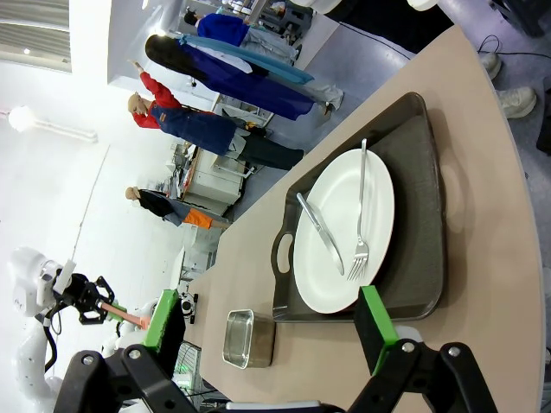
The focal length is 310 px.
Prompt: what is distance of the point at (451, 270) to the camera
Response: 0.29 metres

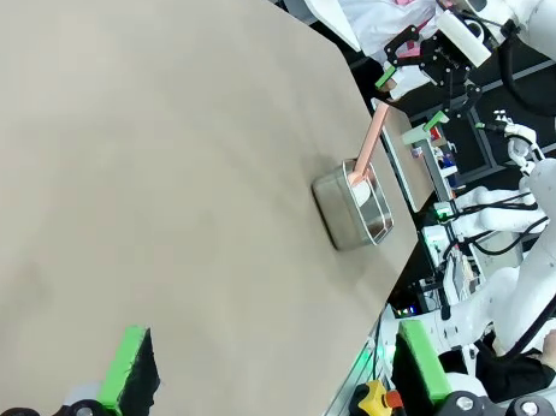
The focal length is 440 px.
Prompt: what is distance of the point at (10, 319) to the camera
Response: 0.19 metres

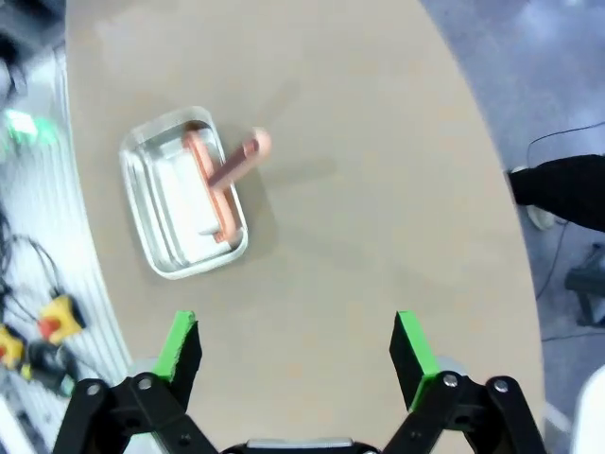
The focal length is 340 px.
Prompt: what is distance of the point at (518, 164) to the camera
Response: 1.26 metres

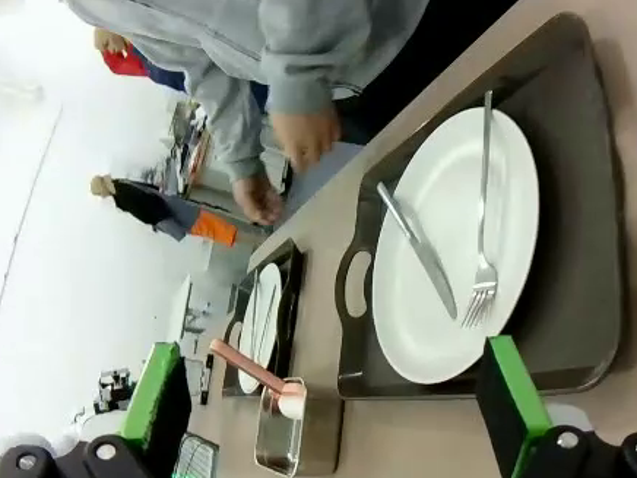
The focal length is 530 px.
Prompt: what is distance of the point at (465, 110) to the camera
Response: 0.49 metres

